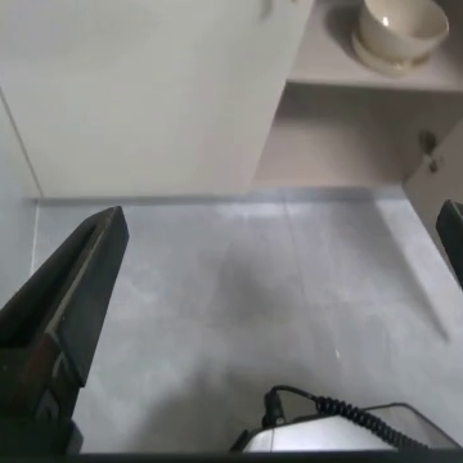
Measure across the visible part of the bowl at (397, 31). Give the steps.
Actual size ≈ 14.0 cm
Opposite edges: (358, 31), (448, 31)
Apparent size = 448 - 358 = 90 px
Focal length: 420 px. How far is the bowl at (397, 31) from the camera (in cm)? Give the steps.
Distance = focal length · actual size / apparent size = 420 · 14.0 / 90 = 65.3 cm
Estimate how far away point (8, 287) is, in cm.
66.8
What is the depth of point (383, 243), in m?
1.020
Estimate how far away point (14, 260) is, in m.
0.704
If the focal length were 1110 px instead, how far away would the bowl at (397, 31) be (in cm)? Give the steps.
Distance = focal length · actual size / apparent size = 1110 · 14.0 / 90 = 172.7 cm
